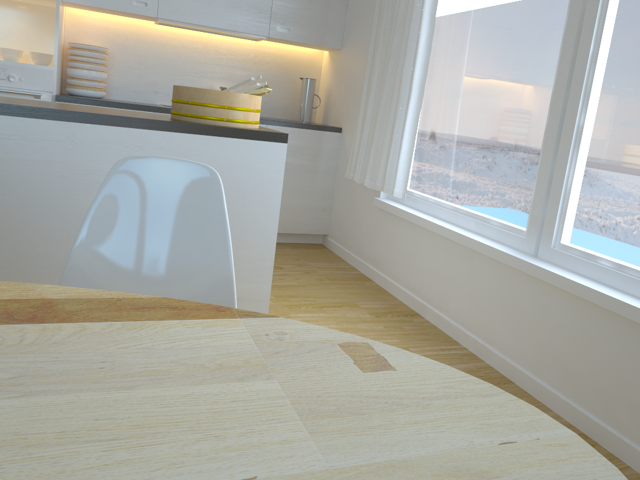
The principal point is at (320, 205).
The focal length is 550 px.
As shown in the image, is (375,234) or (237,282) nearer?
(237,282)

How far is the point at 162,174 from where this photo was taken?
1346 mm

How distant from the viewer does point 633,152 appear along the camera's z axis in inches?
80.5

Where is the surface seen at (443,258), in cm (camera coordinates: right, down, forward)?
(66, 28, 295)

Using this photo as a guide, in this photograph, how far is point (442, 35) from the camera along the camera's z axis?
10.6ft

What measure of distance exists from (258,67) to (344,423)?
13.8ft

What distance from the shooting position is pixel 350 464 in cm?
53

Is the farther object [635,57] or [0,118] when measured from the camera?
[635,57]

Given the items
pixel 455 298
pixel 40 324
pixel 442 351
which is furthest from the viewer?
pixel 455 298

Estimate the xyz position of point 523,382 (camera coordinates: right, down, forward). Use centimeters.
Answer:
(87, 76, 236)

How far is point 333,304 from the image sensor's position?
3118 millimetres

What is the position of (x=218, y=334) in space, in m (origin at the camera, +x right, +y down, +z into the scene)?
(-0.14, 0.18, 0.79)

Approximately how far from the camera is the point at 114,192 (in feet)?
4.36

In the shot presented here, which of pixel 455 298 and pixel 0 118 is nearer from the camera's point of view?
pixel 0 118

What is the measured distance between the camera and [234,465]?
509 millimetres

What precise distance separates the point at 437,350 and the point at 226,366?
6.98ft

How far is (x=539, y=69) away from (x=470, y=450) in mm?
2272

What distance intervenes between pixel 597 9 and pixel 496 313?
1.36 m

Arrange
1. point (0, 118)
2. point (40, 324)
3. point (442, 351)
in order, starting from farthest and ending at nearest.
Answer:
1. point (442, 351)
2. point (0, 118)
3. point (40, 324)

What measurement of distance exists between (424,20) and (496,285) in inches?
60.8

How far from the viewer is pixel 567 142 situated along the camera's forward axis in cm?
229

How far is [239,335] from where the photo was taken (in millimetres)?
791

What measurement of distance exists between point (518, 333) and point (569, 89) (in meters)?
1.07
